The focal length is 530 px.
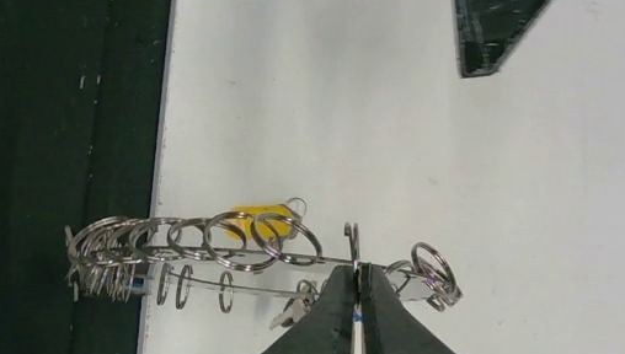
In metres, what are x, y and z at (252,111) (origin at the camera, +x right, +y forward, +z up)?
(-0.041, 0.389, 0.047)

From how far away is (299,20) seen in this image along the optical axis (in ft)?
1.38

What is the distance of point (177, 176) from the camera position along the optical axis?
356 mm

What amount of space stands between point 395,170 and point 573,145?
9.74 inches

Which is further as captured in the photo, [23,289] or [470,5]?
[23,289]

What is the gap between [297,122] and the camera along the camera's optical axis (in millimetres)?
404

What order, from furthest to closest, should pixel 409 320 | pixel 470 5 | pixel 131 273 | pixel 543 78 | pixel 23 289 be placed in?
pixel 543 78, pixel 131 273, pixel 23 289, pixel 470 5, pixel 409 320

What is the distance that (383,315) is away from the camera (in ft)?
0.33

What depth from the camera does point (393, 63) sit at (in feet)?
1.50

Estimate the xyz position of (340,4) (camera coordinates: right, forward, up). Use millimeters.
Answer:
(24, 440, 140)

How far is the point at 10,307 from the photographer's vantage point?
0.992 ft

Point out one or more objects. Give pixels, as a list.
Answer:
- keyring [210, 251]

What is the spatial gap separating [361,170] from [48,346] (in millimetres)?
243

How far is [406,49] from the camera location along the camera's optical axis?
0.47 m

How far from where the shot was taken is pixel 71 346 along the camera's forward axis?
313 millimetres

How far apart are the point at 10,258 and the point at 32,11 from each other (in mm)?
145

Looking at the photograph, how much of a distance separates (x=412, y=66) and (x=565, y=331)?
30.6 centimetres
